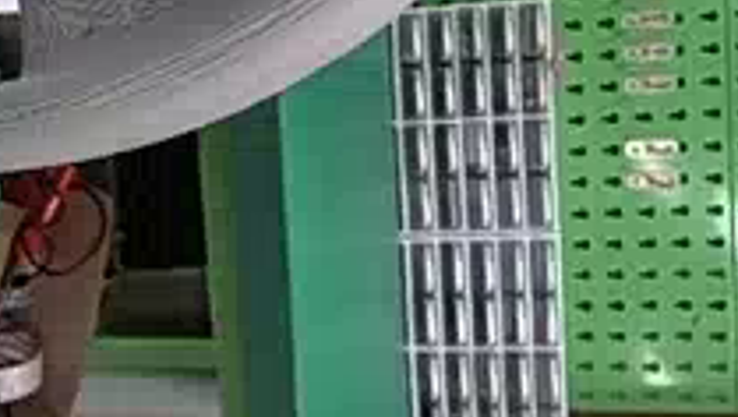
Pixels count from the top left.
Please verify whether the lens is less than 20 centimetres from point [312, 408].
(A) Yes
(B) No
B
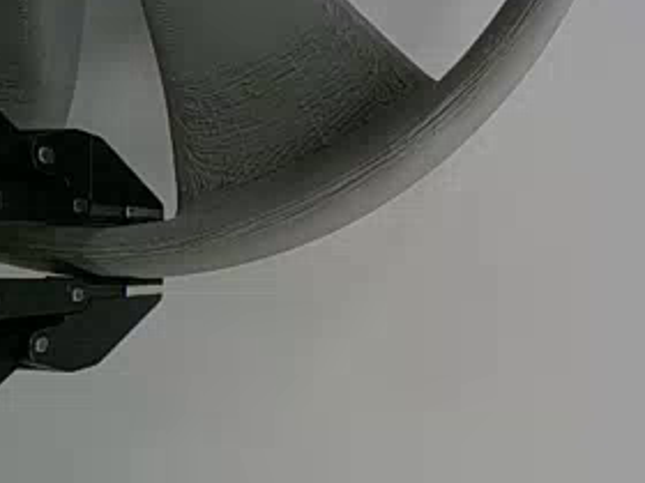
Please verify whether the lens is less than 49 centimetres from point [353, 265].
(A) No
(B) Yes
B
